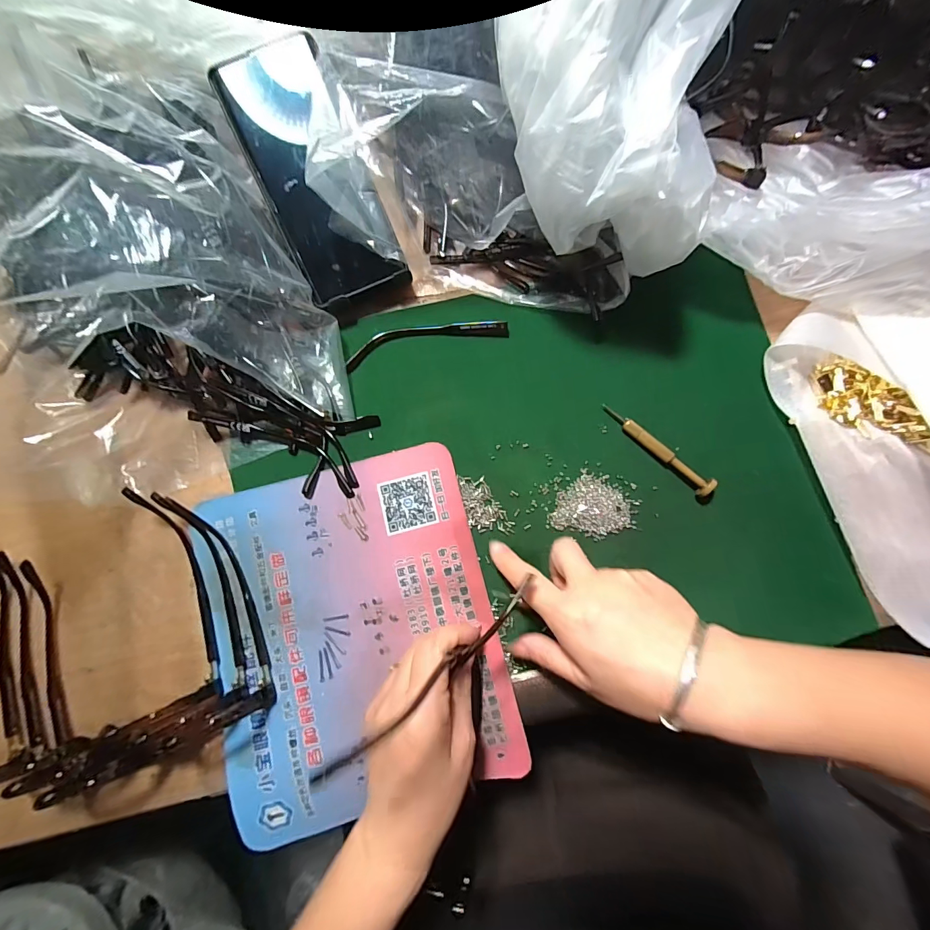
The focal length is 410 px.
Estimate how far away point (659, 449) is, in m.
0.29
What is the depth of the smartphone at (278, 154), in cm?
29.0
